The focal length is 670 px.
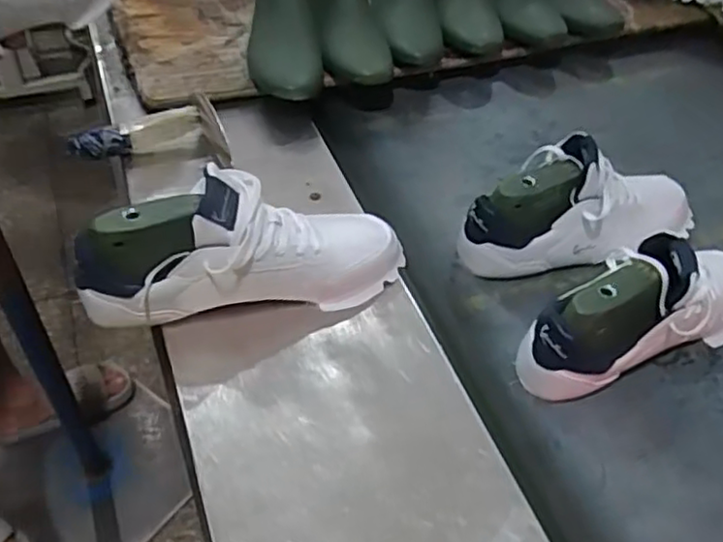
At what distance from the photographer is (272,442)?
555mm

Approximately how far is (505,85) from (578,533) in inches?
25.54

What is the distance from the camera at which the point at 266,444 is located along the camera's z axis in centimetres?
55.3

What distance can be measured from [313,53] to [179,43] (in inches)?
9.51

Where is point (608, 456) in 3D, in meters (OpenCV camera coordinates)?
(0.220, 0.165, 0.600)

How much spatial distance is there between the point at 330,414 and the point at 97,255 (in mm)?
239

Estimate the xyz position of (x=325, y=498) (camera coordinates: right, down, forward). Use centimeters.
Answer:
(-2.9, 18.0, 53.0)

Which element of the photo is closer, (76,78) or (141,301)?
(141,301)

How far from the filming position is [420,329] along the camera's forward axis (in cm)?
64.3

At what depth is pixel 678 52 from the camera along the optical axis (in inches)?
40.86

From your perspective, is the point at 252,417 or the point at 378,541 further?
the point at 252,417

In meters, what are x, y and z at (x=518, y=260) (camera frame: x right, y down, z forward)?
(0.167, -0.011, 0.715)

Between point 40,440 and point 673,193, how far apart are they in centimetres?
115.1

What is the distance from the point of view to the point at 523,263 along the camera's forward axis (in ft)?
2.363

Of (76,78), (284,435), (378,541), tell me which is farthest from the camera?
(76,78)

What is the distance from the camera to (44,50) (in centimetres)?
215.3

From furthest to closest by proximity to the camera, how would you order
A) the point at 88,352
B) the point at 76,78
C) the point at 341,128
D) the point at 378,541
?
the point at 76,78 → the point at 88,352 → the point at 341,128 → the point at 378,541

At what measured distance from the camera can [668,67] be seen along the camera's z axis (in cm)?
102.3

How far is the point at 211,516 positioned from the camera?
1.666ft

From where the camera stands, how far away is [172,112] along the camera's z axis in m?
0.782

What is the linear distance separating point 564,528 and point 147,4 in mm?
874

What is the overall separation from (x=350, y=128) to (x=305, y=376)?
0.393m

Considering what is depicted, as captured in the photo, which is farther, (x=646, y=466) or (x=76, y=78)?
(x=76, y=78)
